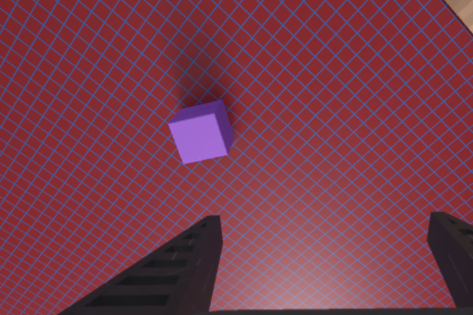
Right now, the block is 12.7cm from the gripper tips.
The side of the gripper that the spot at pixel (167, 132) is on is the left.
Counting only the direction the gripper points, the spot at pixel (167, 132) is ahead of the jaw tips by 14.0cm.
